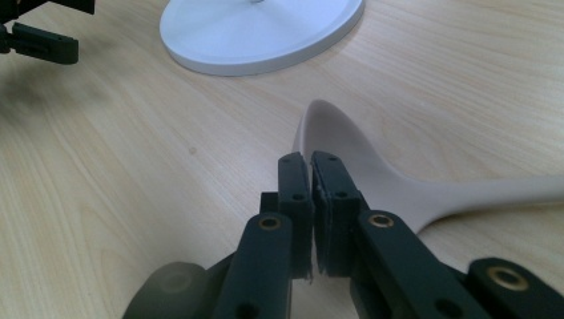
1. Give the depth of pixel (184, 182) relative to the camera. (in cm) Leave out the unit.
19.2
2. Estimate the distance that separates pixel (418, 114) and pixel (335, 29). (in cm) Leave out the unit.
10.4
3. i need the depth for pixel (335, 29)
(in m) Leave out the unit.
0.240
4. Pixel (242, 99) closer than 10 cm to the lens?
No
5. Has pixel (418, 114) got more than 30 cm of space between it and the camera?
No
